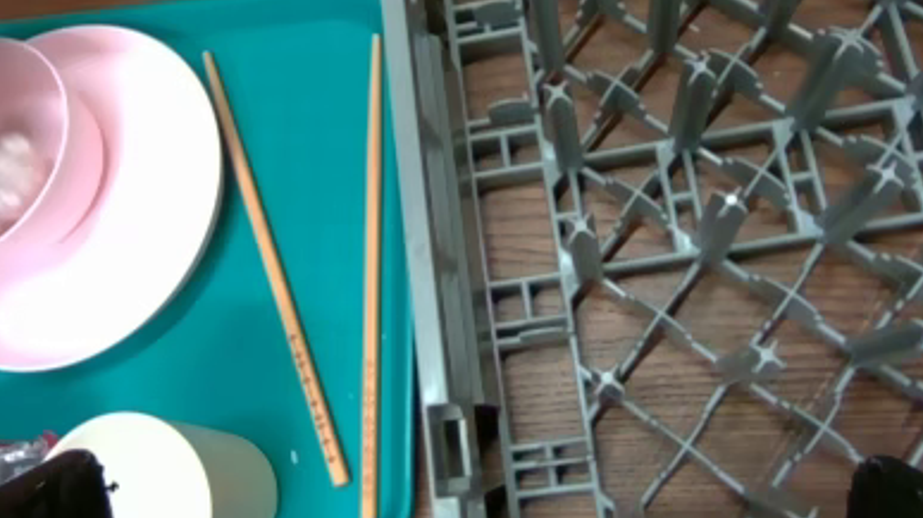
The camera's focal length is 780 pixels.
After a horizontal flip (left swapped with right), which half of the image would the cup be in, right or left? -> Right.
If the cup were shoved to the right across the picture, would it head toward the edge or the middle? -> The middle.
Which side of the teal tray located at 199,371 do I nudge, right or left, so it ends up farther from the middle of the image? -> Right.
